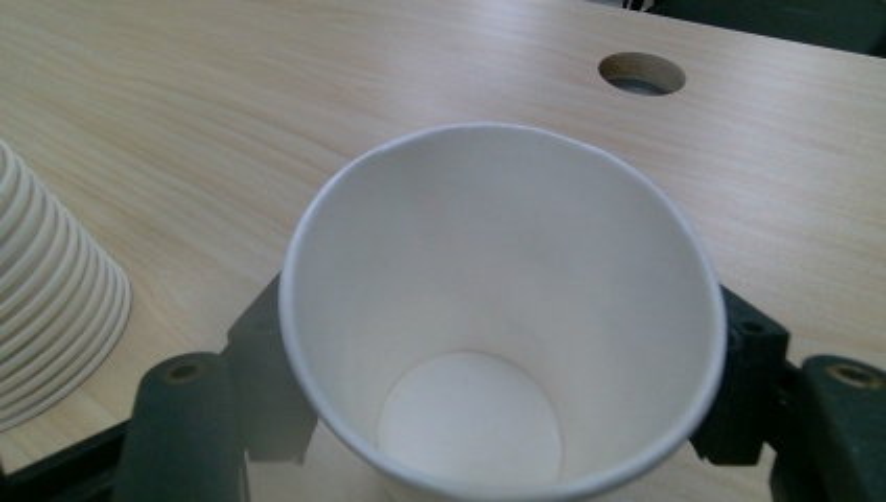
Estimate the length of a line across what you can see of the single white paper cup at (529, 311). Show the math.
Actual size ~ 6.5 cm
Edges: (283, 311), (721, 311)
Size in pixels = 721 - 283 = 438 px
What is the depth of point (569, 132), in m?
0.23
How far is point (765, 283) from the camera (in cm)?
16.9
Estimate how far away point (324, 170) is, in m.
0.21
